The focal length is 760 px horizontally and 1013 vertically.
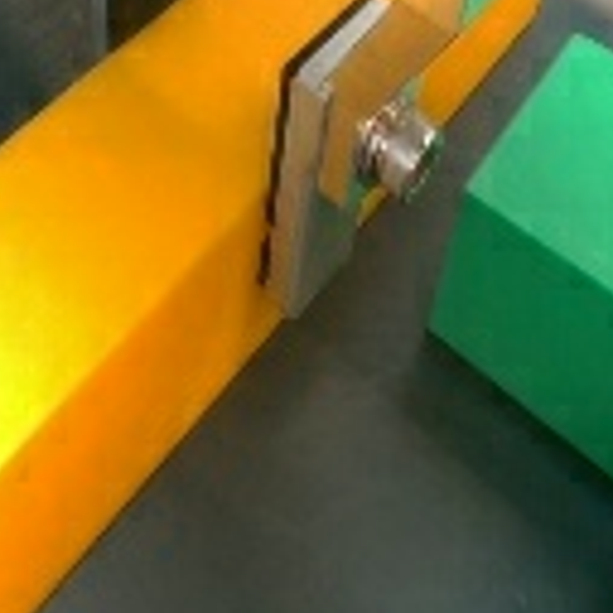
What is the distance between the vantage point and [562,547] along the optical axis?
0.142m

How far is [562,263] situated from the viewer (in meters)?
0.134

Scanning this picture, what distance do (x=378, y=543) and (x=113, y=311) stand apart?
0.059 meters

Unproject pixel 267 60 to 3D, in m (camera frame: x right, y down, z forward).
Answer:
(-0.007, -0.033, 0.137)

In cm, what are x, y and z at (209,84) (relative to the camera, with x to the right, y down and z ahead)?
(-1.7, -2.9, 13.2)

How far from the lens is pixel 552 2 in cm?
22.3

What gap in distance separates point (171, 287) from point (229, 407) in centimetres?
4.0

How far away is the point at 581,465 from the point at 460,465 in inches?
0.88

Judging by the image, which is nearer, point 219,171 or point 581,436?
point 219,171

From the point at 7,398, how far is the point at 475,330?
0.300 ft

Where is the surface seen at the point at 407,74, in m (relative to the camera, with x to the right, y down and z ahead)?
(0.014, -0.025, 0.113)

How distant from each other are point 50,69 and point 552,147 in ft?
0.348

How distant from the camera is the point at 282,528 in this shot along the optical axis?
13.6 centimetres

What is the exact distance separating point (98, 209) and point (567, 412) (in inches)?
3.53

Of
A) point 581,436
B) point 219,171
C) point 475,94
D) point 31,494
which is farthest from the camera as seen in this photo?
point 475,94

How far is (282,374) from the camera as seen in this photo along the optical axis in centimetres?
15.2

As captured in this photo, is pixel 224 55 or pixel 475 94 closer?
pixel 224 55

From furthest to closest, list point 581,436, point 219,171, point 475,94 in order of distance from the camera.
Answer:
1. point 475,94
2. point 581,436
3. point 219,171

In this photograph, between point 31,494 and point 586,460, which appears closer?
point 31,494

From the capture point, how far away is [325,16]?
0.470 feet

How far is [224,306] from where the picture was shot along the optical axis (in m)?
0.129

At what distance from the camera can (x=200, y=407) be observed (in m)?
0.139

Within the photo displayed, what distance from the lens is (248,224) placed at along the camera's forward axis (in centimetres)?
12.3
